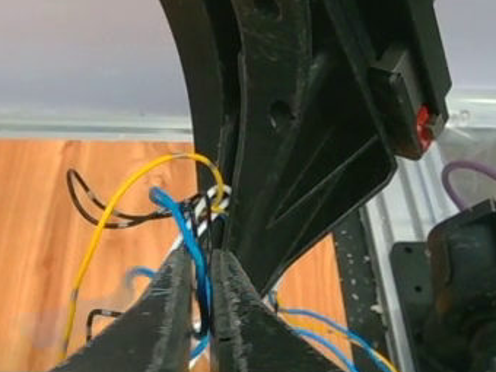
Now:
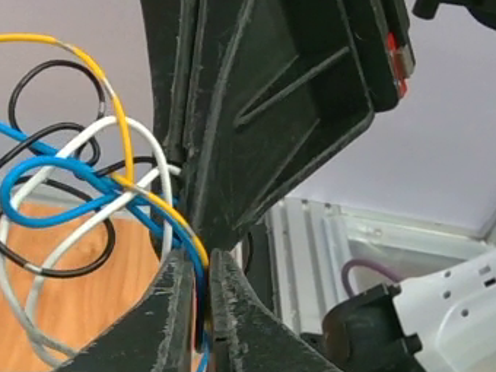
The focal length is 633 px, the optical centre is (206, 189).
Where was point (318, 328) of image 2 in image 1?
[416, 239]
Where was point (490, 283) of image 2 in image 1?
out of view
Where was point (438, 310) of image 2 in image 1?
out of view
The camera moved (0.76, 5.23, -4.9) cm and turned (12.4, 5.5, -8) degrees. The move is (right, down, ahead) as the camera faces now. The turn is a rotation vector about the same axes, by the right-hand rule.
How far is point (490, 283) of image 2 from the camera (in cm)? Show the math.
Match in image 1: out of view, so can't triangulate
Estimated depth ≈ 42.5 cm
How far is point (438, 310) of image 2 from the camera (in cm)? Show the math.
Match in image 1: out of view, so can't triangulate
Estimated depth ≈ 43.4 cm
